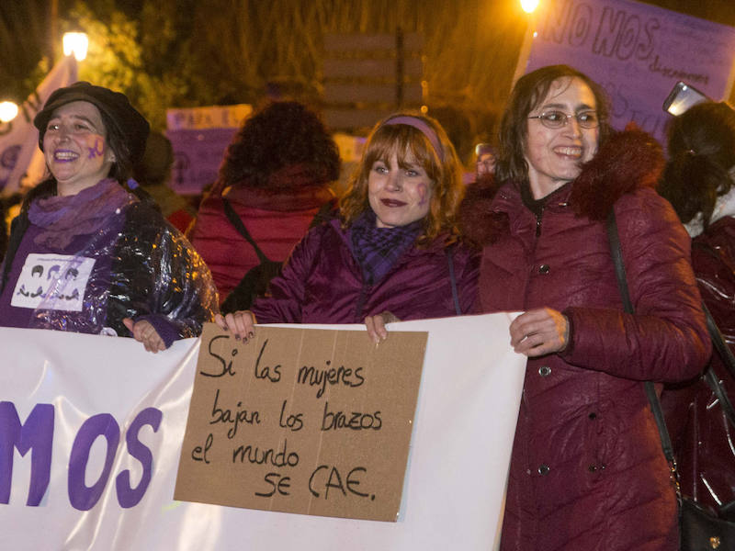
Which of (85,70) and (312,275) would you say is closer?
(312,275)

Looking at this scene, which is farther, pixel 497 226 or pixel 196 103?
pixel 196 103

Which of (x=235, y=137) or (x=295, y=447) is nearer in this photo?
(x=295, y=447)

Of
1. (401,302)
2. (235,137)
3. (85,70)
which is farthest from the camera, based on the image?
(85,70)

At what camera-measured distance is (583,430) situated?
288 centimetres

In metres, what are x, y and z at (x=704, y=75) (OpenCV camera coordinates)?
(2.01, -1.20, 6.36)

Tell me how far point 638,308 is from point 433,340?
590 millimetres

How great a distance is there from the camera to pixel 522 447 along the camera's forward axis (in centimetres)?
301

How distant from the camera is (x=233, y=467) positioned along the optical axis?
316cm

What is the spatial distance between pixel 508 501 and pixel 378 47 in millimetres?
8896

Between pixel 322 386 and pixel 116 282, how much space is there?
2.97 ft

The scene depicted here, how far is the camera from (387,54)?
1140cm

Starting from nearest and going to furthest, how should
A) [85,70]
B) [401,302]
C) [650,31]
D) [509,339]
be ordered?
[509,339] → [401,302] → [650,31] → [85,70]

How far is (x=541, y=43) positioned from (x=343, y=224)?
2.75m

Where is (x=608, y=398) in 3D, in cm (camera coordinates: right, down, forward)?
(66, 33, 289)

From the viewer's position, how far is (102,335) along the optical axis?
347 centimetres

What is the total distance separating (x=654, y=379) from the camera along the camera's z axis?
280 cm

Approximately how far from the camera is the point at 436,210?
12.4 ft

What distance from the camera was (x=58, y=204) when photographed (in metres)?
3.77

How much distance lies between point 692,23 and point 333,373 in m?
4.24

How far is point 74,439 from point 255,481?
2.23ft

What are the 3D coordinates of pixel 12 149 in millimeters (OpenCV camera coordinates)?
(-2375, -845, 7113)

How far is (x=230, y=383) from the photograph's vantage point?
3241 millimetres
